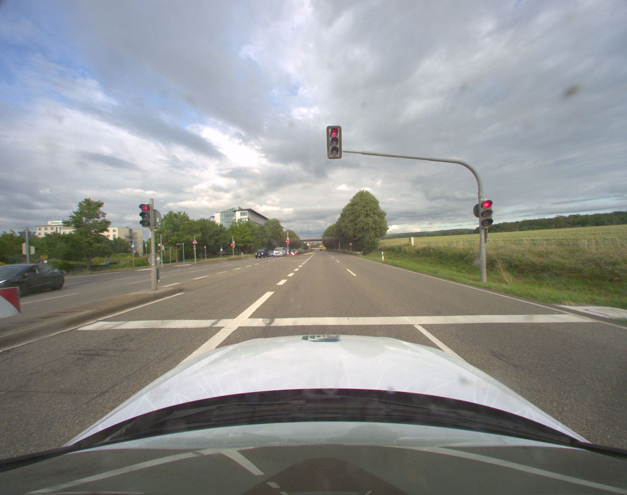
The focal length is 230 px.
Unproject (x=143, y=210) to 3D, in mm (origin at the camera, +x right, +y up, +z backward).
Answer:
(-6066, 1222, -8148)

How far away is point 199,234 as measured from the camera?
5105 cm

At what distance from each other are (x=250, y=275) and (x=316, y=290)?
6842mm

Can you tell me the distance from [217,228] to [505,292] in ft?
206

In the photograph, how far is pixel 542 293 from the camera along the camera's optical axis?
687 cm

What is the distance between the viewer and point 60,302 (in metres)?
8.08

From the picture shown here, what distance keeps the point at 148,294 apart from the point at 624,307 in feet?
42.6

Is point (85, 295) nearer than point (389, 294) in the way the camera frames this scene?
No

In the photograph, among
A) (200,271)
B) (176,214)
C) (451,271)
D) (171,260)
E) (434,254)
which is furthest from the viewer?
(171,260)

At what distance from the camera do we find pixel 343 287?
28.8 ft

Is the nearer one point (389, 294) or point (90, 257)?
point (389, 294)

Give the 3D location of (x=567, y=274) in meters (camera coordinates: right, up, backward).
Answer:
(10.06, -1.12, -9.44)

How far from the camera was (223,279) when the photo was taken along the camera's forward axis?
12095 millimetres

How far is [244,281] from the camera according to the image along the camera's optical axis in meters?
11.0

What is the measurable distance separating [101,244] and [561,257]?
204 ft

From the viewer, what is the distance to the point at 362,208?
155 ft

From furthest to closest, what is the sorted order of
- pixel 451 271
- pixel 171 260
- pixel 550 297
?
pixel 171 260, pixel 451 271, pixel 550 297

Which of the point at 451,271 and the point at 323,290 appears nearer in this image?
the point at 323,290

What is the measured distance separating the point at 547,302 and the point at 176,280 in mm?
15824

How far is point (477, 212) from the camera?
33.8 feet

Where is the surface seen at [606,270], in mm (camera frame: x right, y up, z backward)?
(10300, -845, -8374)

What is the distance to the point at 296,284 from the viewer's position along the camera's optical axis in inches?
386

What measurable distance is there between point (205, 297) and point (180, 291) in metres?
1.89
